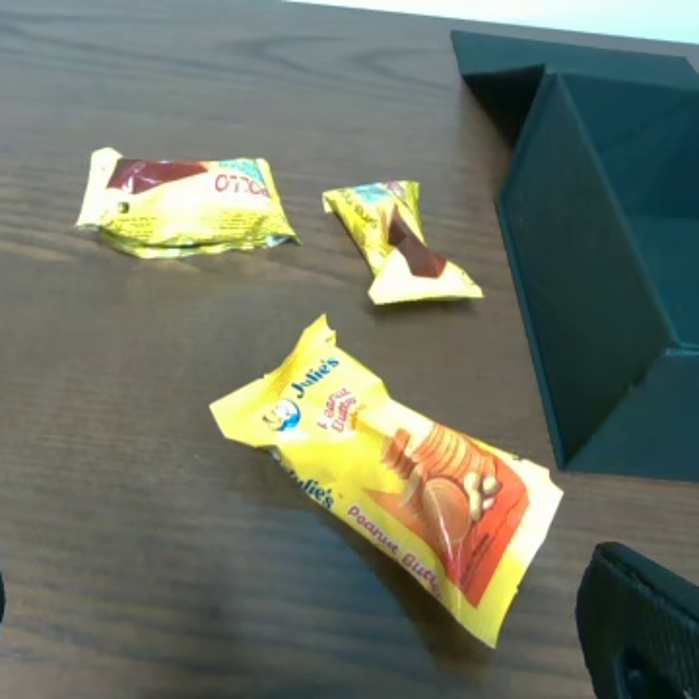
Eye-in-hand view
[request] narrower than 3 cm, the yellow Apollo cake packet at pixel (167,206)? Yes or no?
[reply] No
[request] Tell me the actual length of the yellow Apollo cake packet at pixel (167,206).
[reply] ~9.5 cm
